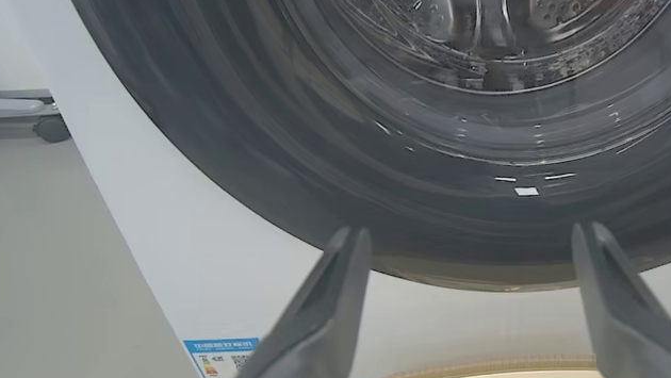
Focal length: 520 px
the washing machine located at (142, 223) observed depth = 16.0 inches.
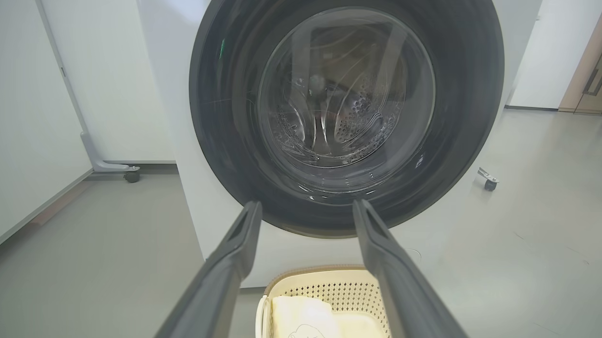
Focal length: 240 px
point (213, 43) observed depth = 12.3 inches.
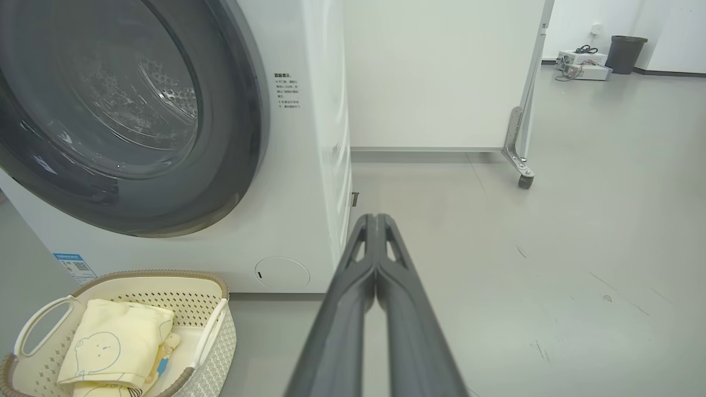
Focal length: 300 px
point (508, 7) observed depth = 33.5 inches.
